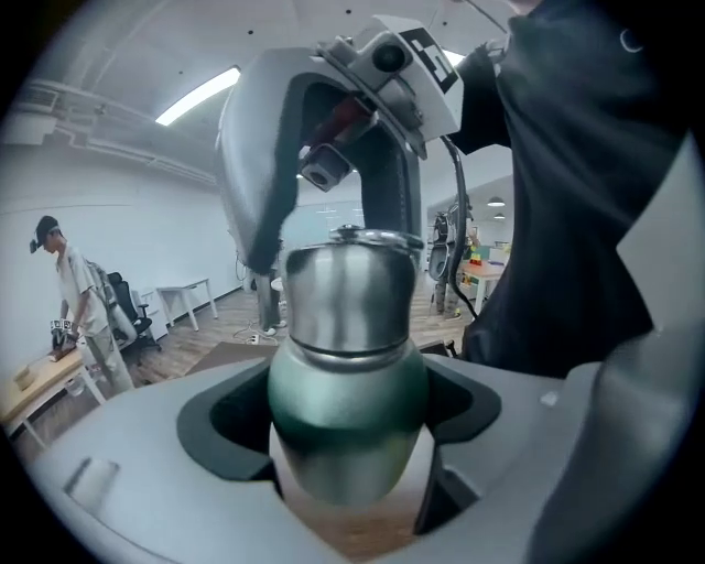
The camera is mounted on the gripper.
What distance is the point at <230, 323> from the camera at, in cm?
242.2
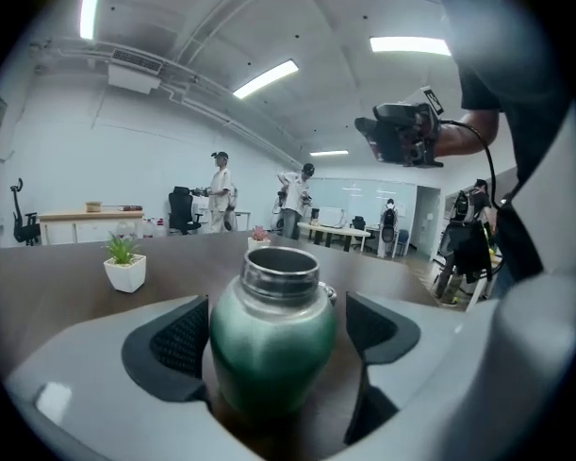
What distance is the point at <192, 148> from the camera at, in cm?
254.5
